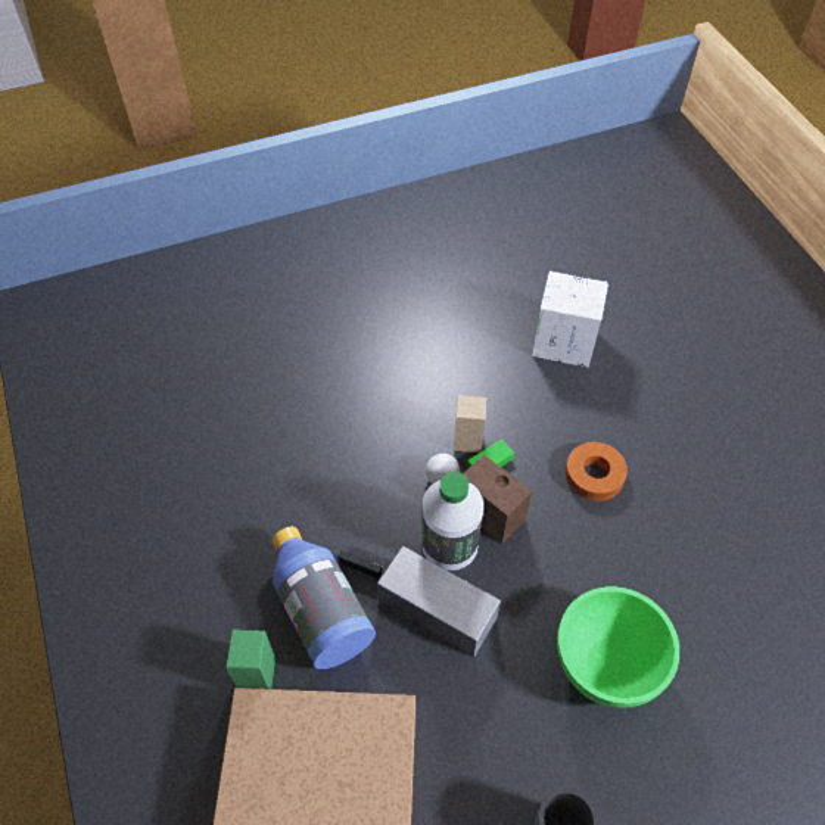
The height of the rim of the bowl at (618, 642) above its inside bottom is 6 cm.
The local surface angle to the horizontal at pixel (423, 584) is 0°.
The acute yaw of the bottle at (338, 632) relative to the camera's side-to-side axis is 61°.
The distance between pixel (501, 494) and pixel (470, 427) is 10 cm.
